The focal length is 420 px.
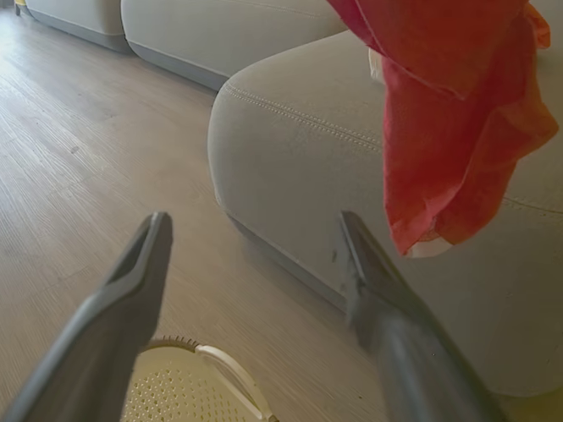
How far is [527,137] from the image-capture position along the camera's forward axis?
0.182m

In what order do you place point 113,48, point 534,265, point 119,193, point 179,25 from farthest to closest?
point 113,48 → point 179,25 → point 119,193 → point 534,265

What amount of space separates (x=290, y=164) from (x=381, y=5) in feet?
1.303

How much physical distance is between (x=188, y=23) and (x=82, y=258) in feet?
2.721

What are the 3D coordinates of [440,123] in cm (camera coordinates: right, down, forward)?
(7.1, -3.9, 18.6)

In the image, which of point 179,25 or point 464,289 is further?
point 179,25

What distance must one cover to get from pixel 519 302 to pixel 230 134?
0.418 meters

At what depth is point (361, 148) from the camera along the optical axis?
46.3 cm

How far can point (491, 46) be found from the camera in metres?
0.153

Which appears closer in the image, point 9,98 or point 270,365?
point 270,365

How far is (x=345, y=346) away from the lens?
25.28 inches

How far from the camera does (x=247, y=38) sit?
110.2cm

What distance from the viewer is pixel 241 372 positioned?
41.5 cm

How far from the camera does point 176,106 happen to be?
1.323 metres

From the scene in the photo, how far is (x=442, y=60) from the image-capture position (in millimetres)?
155

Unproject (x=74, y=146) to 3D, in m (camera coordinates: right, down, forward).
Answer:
(-0.578, -0.179, 1.124)

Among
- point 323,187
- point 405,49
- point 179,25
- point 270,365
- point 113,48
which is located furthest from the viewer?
point 113,48

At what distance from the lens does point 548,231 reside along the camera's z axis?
365 millimetres

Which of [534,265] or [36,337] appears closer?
[534,265]

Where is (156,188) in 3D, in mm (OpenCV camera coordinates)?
(-294, -54, 963)

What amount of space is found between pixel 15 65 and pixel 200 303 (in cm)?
162.0

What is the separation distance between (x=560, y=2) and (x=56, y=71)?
66.58 inches

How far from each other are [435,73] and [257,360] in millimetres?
548
